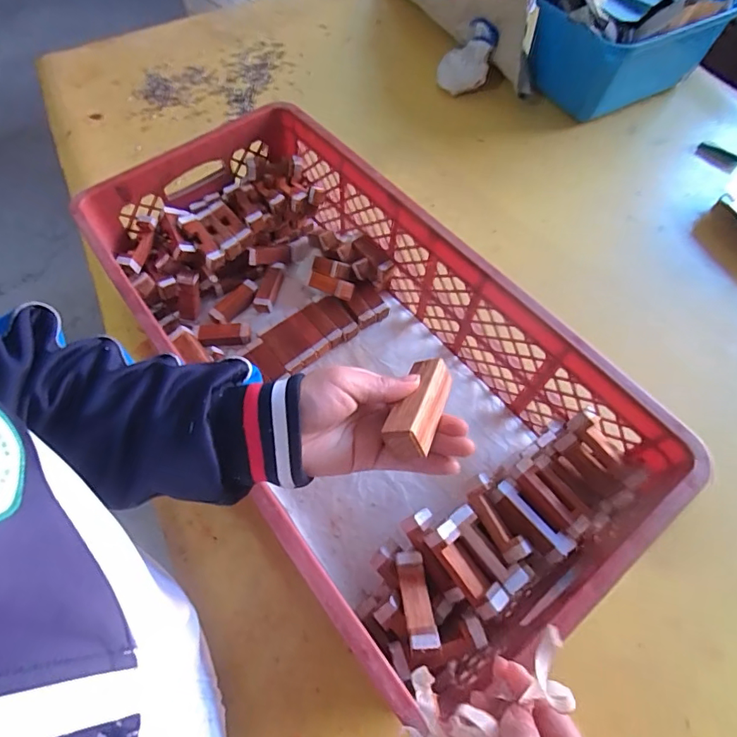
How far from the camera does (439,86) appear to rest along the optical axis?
35.55 inches

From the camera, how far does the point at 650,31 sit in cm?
77.1

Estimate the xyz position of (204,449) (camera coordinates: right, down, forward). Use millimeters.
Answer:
(-99, 48, 281)

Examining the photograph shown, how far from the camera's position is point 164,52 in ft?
3.159

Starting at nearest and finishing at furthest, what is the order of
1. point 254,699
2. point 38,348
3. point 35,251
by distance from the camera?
point 38,348, point 254,699, point 35,251

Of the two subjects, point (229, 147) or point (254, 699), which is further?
point (229, 147)

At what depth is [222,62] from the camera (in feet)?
3.085

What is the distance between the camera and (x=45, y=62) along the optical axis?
910 millimetres

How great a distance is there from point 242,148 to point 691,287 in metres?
0.672

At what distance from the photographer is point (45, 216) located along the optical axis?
5.480 feet

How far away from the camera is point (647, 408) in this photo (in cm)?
43.6

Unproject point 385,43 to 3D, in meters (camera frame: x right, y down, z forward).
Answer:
(0.035, -0.690, 0.957)

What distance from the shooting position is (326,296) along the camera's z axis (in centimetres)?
65.0

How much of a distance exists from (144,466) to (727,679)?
0.582m

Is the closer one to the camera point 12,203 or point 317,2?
point 317,2

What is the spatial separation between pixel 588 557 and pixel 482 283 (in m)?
0.272

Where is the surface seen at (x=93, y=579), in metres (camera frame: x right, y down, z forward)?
(-0.118, 0.090, 0.201)

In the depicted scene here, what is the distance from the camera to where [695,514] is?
1.875 feet

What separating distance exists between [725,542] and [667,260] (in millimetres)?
395

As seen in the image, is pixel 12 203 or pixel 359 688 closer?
pixel 359 688

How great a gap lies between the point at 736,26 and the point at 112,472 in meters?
1.619

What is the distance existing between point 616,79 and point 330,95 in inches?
19.99

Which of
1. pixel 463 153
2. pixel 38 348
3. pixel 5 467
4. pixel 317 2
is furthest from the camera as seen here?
pixel 317 2
